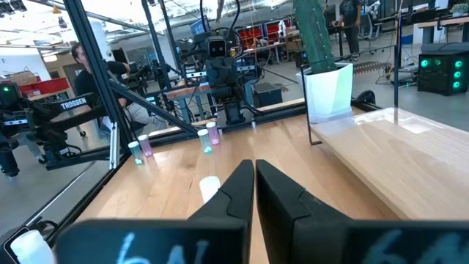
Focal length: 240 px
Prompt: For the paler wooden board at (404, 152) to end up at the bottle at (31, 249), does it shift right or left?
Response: left

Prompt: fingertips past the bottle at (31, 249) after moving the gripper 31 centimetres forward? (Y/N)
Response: Y

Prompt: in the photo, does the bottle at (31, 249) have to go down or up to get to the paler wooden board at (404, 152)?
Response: up

